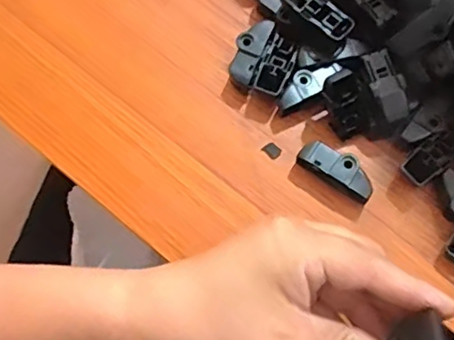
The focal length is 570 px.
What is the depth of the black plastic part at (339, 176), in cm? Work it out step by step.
Opposite edges: (301, 148), (372, 192)
Real size ≈ 4.8 cm
Size in pixels = sqrt((372 - 301)^2 + (192 - 148)^2) = 84 px
Depth = focal length * real size / size in pixels = 570 * 4.8 / 84 = 32.6 cm
